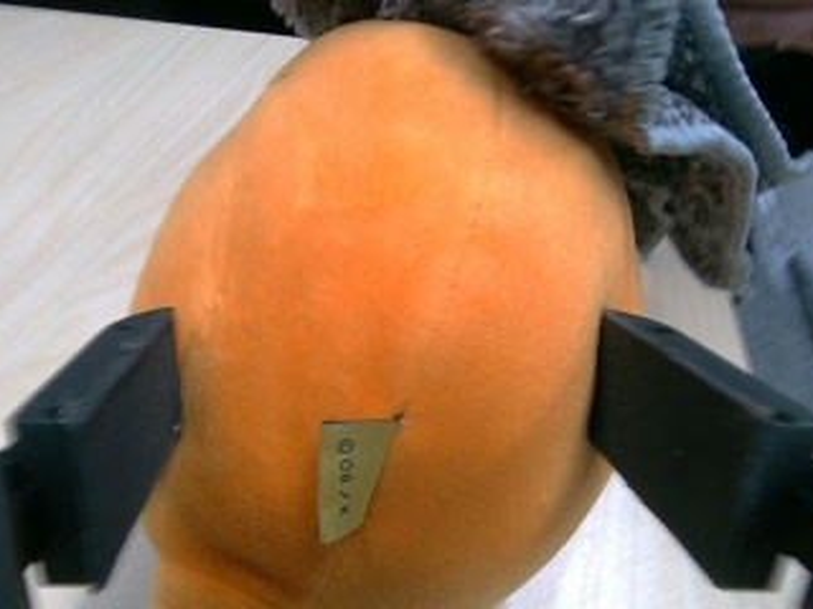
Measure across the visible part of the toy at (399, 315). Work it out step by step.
True size: about 6.6 cm
Edges: (176, 315), (598, 315)
Size in the image = 598 - 176 = 422 px
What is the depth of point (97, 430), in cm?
6.2
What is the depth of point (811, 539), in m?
0.060
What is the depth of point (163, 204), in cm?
26.8
